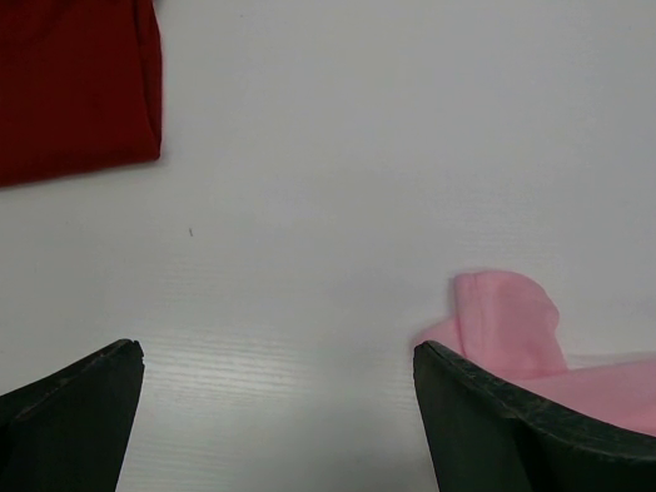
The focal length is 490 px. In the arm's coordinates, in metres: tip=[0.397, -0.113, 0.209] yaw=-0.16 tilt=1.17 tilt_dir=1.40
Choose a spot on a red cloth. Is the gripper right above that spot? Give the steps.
Red cloth: pixel (25, 84)
Spot straight below the gripper: (286, 398)
Error right in the image ≈ -0.194 m
Error up in the image ≈ 0.227 m
Image right, in the arm's axes = (cos(yaw), sin(yaw)) = (cos(-0.16), sin(-0.16)) = (0.987, -0.159)
Image up, in the arm's axes = (-sin(yaw), cos(yaw)) = (0.159, 0.987)
Move = error right × image right + error up × image up = -0.194 × (0.987, -0.159) + 0.227 × (0.159, 0.987) = (-0.155, 0.255) m
Goal = tip + move = (0.397, -0.113) + (-0.155, 0.255) = (0.242, 0.142) m
Distance to move = √((-0.155)² + 0.255²) = 0.298 m
Lined up (within 0.02 m)? 0.298 ≥ 0.02, so no
